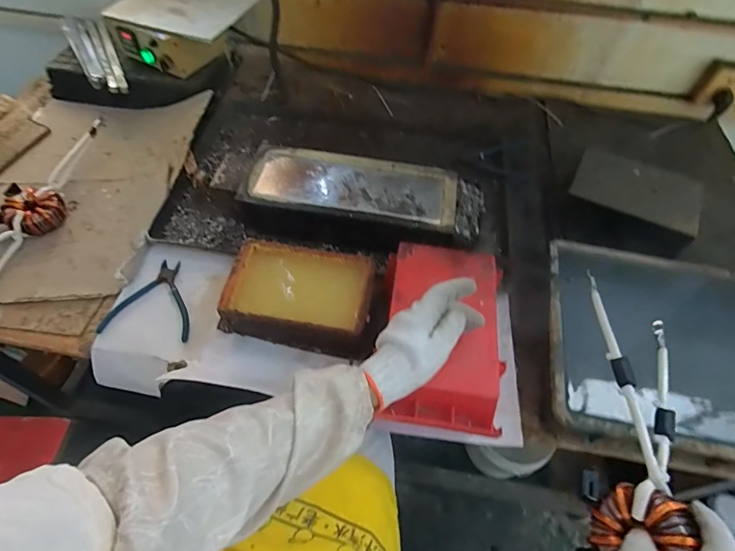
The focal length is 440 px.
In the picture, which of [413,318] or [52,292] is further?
[52,292]

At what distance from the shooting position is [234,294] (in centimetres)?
61.4

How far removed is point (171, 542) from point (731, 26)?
1269 mm

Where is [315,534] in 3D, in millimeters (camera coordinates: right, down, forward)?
(-58, 290, 486)

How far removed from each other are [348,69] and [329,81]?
65 millimetres

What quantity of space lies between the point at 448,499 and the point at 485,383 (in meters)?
0.938

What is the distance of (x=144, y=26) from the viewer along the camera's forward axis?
88.0cm

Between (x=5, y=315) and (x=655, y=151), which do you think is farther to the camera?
(x=655, y=151)

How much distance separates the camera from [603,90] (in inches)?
40.54

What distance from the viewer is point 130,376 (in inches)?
24.65

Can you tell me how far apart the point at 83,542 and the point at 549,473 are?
1214 millimetres

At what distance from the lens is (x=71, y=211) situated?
80.8cm

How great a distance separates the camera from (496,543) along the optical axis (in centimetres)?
122.6

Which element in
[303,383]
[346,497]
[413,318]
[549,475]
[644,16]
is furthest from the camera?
[549,475]

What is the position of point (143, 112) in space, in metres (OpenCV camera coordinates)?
(-0.495, -0.361, 0.964)

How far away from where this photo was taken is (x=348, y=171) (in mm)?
741

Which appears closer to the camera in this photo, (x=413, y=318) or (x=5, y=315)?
(x=413, y=318)

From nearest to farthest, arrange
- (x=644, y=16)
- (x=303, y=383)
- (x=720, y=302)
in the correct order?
(x=303, y=383), (x=720, y=302), (x=644, y=16)

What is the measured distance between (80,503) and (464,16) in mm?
1057

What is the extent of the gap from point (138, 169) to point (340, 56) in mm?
557

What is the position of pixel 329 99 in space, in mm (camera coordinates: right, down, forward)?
(-89, -409, 1012)

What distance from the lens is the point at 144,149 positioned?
887mm

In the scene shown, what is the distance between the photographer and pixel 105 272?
2.402 feet
